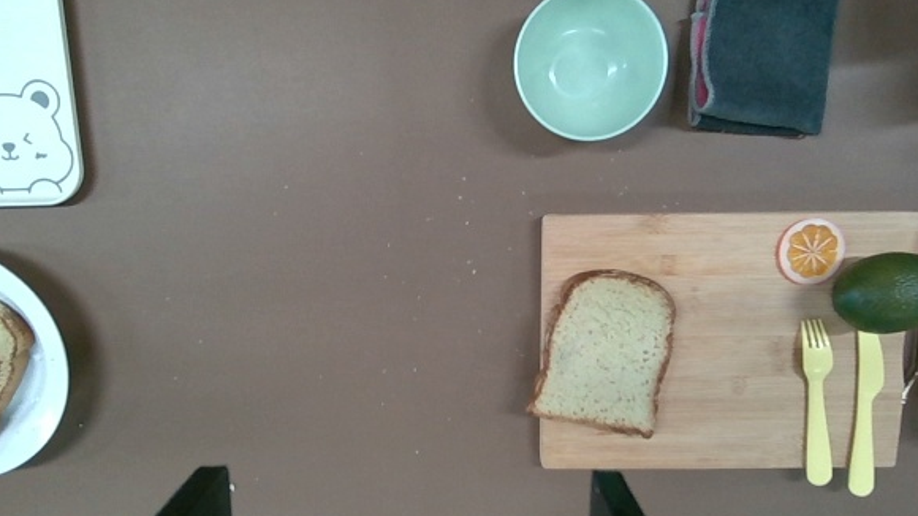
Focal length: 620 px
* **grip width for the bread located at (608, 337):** 10.8 centimeters.
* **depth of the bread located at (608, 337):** 53.3 centimeters.
